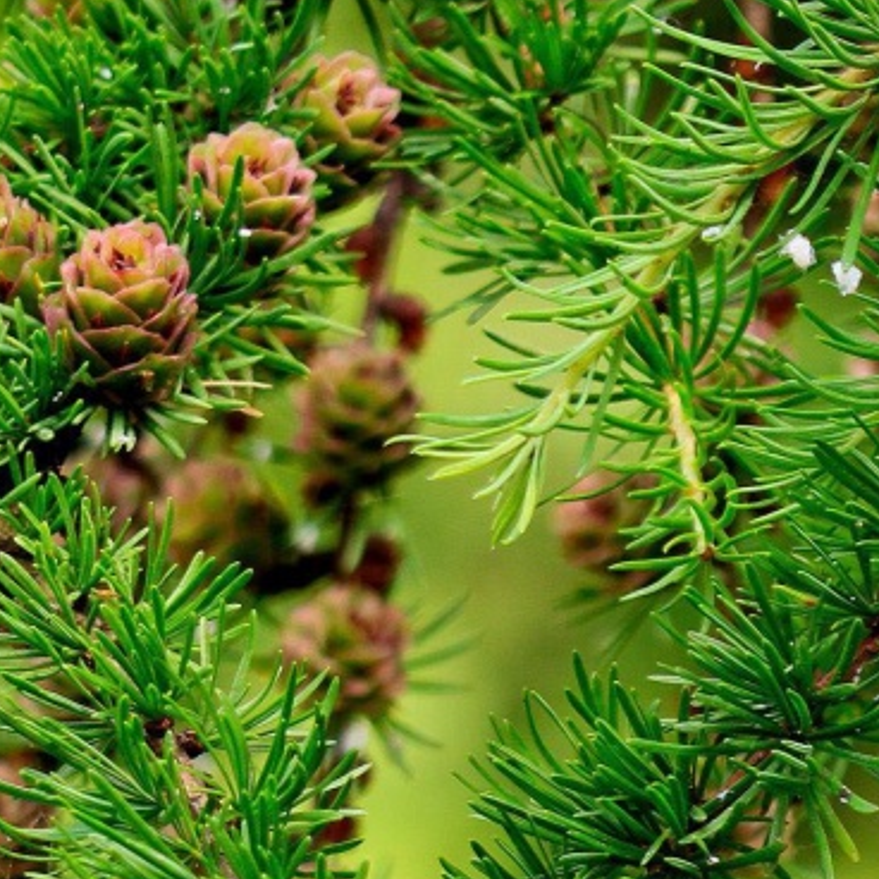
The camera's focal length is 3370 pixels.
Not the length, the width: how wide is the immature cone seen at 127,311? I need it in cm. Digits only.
2.0

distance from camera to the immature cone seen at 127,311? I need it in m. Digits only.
0.451

